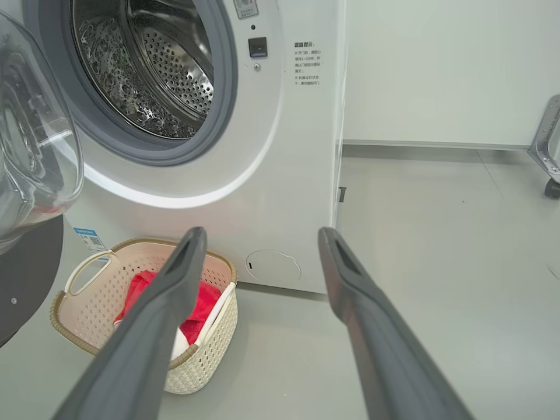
- the surface at [421, 58] range from camera: 83.4 cm
- depth separation the surface at [552, 151] to the surface at [443, 149]: 20.1 cm
- closer to viewer the surface at [317, 48] vs the surface at [242, 270]: the surface at [317, 48]
- distance from the surface at [443, 149] to the surface at [557, 385]: 83.0 cm
- distance from camera to the surface at [325, 108]: 36.4 cm
- distance from the surface at [242, 270] to the surface at [317, 48]: 40.0 cm
